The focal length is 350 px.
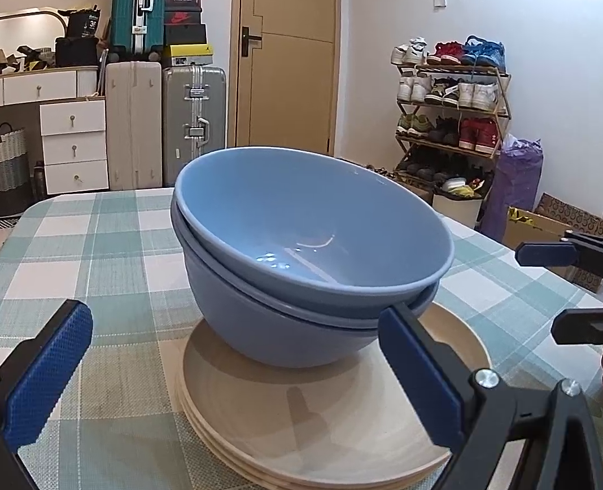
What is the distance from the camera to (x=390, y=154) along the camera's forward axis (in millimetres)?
2623

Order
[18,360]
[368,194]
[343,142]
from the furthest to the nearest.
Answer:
[343,142]
[368,194]
[18,360]

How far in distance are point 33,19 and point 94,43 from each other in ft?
1.90

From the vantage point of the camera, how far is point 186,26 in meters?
1.61

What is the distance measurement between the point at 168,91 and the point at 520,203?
6.411 feet

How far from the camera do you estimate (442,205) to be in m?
1.50

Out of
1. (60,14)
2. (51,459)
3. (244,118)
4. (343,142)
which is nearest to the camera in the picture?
(51,459)

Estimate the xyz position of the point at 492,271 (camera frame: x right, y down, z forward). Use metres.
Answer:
(0.245, 0.041, 0.393)

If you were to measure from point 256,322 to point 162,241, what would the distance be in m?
0.28

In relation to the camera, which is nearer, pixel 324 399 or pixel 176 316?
pixel 324 399

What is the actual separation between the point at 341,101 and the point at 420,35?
102.6 centimetres

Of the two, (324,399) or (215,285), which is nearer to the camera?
(215,285)

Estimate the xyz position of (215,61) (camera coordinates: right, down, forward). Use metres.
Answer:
(-0.579, -1.316, 2.169)

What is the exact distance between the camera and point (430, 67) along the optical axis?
1.81 m

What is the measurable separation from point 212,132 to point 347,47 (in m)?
1.79

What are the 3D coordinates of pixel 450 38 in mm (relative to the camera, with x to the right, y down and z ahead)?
(1102, -1333, 1902)

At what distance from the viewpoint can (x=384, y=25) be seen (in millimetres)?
2351

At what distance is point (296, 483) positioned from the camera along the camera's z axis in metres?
0.12

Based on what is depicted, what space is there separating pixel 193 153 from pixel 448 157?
5.084 feet

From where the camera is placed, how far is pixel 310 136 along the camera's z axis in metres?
2.89

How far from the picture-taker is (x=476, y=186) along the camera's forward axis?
1508 millimetres

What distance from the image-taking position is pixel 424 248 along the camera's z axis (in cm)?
20.4
